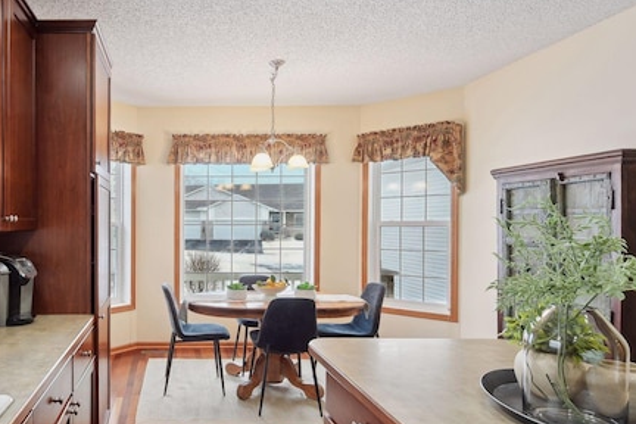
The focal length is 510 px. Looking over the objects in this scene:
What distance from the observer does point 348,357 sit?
170 centimetres

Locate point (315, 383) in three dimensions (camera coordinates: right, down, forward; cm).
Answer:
(-2, 126, 369)

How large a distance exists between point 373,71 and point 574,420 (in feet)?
11.7

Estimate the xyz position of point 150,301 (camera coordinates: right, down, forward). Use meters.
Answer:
(-1.78, 0.95, 5.26)

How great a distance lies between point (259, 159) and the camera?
4248mm

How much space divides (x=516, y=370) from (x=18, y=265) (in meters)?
2.15

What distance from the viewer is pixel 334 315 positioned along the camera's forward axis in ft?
12.8

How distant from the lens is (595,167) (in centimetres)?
269

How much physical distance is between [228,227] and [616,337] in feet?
15.2

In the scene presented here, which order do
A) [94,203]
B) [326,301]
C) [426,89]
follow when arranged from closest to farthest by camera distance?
1. [94,203]
2. [326,301]
3. [426,89]

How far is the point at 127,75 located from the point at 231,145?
1.33 metres

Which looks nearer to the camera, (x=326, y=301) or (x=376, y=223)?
(x=326, y=301)

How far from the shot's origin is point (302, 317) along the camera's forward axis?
348cm

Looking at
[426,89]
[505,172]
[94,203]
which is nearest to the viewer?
[94,203]

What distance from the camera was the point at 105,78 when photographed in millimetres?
2952

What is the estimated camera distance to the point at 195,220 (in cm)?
542

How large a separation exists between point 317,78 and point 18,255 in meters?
2.86

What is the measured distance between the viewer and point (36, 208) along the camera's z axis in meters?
2.50

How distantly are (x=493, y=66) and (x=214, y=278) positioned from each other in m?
3.38

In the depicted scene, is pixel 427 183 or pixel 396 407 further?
pixel 427 183

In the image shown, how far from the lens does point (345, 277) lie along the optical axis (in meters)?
5.49

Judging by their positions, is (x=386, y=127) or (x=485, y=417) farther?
(x=386, y=127)

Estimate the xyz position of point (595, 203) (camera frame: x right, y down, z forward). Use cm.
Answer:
(140, -4, 271)
